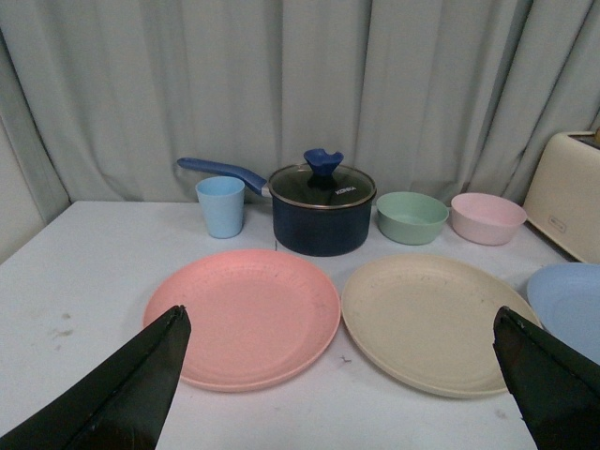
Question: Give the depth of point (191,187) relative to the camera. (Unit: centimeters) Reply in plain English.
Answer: Depth: 69.0 centimetres.

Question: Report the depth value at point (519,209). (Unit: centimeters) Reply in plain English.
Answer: I'd say 63.0 centimetres.

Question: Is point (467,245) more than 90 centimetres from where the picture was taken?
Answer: no

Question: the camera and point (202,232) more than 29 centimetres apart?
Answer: yes

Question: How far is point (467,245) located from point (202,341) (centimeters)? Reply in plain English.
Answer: Just about 44.5 centimetres.

